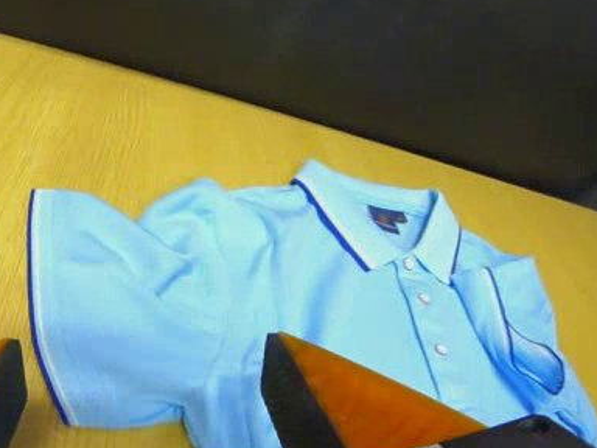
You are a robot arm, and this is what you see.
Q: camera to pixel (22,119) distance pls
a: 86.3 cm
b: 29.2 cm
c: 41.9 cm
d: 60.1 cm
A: b
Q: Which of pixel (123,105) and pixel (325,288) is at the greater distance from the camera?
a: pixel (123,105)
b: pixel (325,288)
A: a
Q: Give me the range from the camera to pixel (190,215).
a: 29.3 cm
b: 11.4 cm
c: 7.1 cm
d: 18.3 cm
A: a
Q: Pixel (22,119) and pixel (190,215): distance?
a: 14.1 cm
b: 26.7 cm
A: a
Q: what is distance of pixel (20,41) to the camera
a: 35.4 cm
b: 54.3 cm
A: a
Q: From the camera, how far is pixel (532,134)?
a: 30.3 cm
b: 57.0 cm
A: b
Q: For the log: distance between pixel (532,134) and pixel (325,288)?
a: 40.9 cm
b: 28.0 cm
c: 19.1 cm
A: a
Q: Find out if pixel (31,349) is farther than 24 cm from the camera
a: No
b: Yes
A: a
